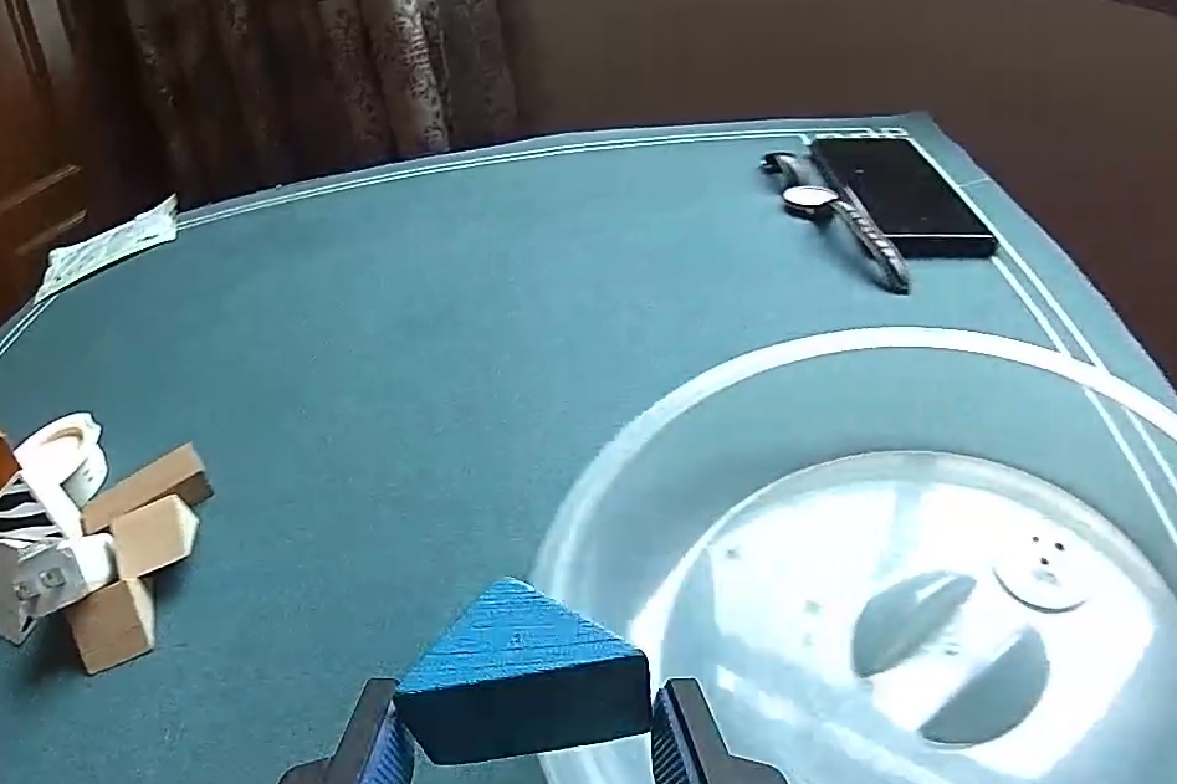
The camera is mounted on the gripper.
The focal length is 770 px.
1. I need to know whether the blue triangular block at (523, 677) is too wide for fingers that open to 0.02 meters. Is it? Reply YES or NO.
YES
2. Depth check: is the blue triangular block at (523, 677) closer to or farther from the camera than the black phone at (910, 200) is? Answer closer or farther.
Closer
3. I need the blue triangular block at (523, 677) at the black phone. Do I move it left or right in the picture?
Right
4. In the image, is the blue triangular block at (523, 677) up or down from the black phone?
Down
